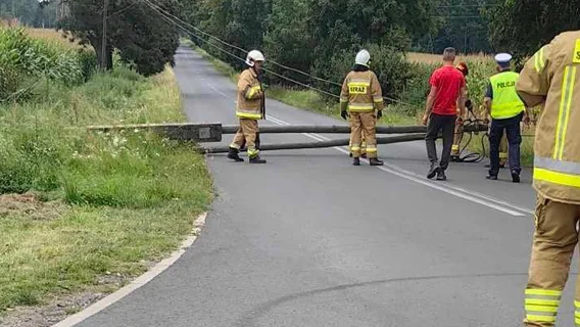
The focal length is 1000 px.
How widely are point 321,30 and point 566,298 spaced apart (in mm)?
44359

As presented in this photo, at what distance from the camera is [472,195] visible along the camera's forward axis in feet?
44.4

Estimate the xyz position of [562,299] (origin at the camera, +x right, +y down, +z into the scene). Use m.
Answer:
(1.94, 0.97, 7.11)

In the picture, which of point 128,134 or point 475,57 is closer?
point 128,134

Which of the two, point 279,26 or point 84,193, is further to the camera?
point 279,26

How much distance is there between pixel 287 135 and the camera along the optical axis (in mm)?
29439

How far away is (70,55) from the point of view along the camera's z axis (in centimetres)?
4149

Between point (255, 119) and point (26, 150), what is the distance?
5228 mm

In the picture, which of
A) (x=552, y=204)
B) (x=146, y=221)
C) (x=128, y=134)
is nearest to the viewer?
(x=552, y=204)

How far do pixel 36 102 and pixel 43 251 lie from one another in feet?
43.9

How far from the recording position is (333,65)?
4910cm

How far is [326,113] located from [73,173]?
109ft

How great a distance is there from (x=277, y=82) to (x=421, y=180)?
4824 centimetres

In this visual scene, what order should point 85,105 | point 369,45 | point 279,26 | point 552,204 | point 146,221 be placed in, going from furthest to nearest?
point 279,26 → point 369,45 → point 85,105 → point 146,221 → point 552,204

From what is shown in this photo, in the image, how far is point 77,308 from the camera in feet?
22.5

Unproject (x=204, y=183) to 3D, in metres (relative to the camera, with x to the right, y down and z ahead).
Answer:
(-1.16, 0.27, 13.90)

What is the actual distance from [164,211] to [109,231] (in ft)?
5.23

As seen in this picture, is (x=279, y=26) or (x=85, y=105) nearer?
(x=85, y=105)

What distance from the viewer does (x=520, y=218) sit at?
36.8ft

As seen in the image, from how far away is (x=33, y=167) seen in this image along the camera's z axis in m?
12.6

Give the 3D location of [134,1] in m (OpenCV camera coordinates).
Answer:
(-8.44, -8.80, 54.82)

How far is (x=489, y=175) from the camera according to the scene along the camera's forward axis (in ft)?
53.0

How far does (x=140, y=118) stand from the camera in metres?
20.7
